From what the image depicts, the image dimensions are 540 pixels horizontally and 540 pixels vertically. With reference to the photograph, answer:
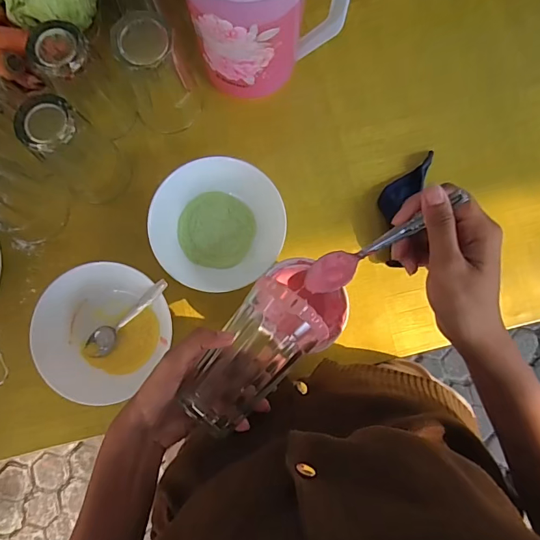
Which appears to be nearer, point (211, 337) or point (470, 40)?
point (211, 337)

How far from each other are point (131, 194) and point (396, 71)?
365 millimetres

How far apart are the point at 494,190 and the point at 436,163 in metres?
0.077

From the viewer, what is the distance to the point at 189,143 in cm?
53.0

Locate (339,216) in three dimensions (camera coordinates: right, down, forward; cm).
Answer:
(8.3, -6.3, 50.3)

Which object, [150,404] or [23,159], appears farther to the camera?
[23,159]

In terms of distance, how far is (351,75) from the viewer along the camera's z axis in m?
0.530

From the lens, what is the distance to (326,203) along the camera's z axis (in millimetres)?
505

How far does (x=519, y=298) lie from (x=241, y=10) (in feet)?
1.415

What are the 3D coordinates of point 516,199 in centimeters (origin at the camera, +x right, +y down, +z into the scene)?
(30.1, -8.6, 51.3)

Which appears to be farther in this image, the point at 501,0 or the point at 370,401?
the point at 501,0

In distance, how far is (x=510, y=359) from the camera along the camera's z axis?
0.958 ft

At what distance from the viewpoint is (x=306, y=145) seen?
0.521m

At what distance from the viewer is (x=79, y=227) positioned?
1.676ft

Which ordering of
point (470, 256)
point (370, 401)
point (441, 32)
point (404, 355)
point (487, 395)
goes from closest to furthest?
point (470, 256) → point (487, 395) → point (370, 401) → point (404, 355) → point (441, 32)

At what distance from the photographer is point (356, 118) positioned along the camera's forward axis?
521 mm

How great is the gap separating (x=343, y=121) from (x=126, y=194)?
0.281 metres

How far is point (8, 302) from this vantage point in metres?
0.488

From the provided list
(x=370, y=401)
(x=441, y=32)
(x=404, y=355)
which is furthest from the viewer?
(x=441, y=32)

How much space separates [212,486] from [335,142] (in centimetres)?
40.0

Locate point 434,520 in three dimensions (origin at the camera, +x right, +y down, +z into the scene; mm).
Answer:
(78, 119, 200)

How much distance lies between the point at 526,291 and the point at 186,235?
1.329ft

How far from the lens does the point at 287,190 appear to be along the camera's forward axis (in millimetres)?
510
